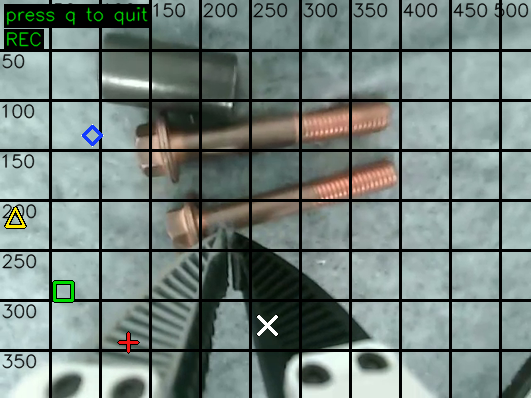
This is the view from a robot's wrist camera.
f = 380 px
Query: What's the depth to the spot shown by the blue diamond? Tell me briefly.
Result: Maybe 13.0cm.
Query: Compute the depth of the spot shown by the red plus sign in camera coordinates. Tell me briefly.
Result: The depth is 8.4cm.
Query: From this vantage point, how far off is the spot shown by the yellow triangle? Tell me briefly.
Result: Around 13.7cm.
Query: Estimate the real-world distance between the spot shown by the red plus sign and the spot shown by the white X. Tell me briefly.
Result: Roughly 3.2cm in a straight line.
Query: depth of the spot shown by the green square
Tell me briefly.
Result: Close to 15.0cm.
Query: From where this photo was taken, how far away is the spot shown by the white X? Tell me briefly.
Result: Close to 9.1cm.
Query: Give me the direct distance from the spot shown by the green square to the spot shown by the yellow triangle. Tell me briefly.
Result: Around 3.4cm.
